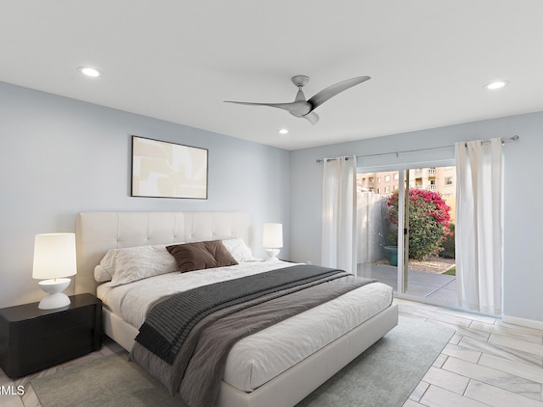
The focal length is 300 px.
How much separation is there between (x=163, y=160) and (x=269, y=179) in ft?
6.79

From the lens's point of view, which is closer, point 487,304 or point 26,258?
point 26,258

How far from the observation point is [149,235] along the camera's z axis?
359 centimetres

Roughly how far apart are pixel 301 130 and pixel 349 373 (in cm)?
307

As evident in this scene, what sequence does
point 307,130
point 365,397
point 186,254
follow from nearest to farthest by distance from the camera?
point 365,397
point 186,254
point 307,130

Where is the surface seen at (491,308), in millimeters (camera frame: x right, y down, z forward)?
(2639, 1256, 3723)

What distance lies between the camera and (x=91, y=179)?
3.22 m

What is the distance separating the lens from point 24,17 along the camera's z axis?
180 centimetres

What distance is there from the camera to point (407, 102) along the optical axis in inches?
128

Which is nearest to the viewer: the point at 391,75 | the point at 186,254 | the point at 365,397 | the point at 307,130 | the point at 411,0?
the point at 411,0

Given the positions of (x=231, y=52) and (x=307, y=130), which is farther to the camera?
(x=307, y=130)

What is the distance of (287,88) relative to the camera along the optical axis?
9.32ft

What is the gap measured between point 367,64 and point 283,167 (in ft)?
11.1

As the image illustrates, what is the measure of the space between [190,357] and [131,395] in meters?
0.67

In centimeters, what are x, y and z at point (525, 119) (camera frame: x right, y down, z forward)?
(294, -98, 360)

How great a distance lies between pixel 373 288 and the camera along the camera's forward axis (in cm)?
304

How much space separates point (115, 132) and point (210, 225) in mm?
1665

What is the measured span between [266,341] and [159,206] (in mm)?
2555

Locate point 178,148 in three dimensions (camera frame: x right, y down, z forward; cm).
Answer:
(-123, -74, 399)

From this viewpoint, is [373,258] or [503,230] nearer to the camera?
[503,230]

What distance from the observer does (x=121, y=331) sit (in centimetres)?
262

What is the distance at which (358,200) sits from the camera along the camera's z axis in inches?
199

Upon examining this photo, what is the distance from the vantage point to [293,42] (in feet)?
6.82
